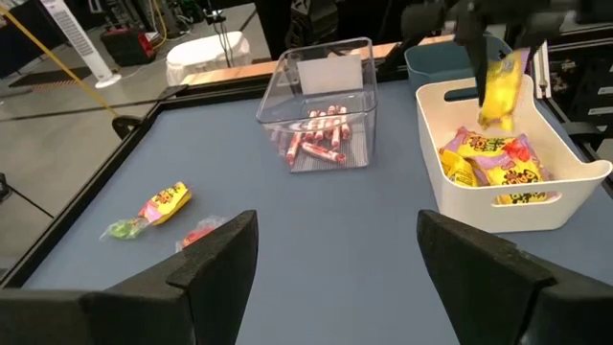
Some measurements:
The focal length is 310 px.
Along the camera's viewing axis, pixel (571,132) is 39.9cm out.
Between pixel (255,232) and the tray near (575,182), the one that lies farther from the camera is the tray near (575,182).
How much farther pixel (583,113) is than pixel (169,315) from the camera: 52.4cm.
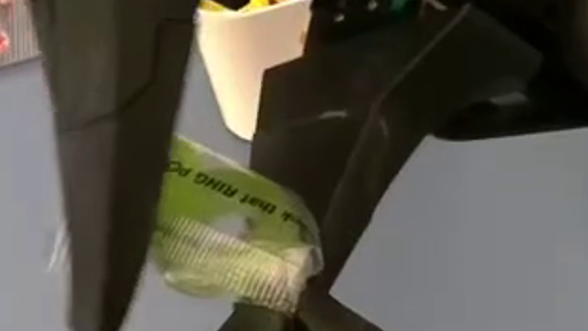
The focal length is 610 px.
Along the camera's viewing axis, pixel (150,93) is 9.2cm out.
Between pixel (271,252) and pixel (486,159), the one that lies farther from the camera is pixel (486,159).
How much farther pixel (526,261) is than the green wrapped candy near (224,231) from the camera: 14.7cm.
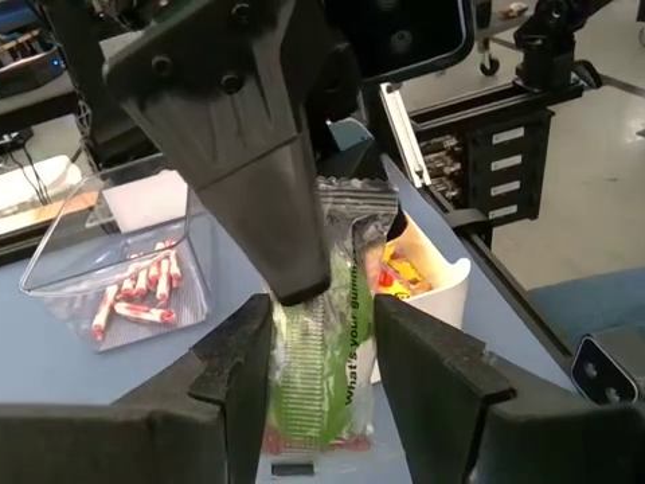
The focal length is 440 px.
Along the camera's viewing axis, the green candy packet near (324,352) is 9.7cm out.
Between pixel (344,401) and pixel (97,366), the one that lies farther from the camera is pixel (97,366).
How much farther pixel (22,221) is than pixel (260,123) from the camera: 58.6cm.
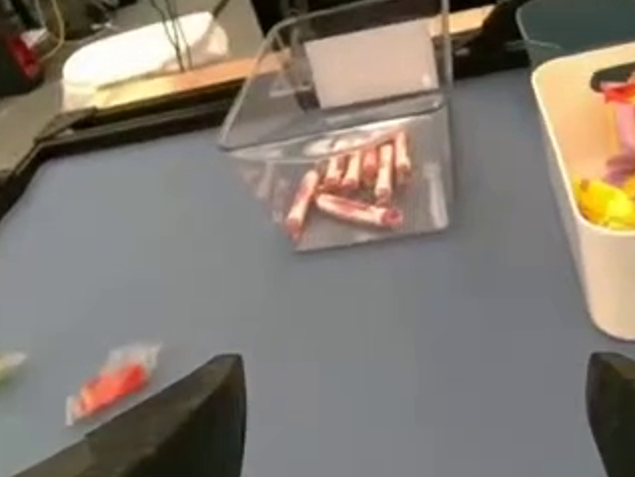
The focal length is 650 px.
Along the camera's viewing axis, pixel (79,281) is 54.8cm out.
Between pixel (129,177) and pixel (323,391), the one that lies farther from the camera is pixel (129,177).
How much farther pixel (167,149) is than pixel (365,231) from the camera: 24.6cm.
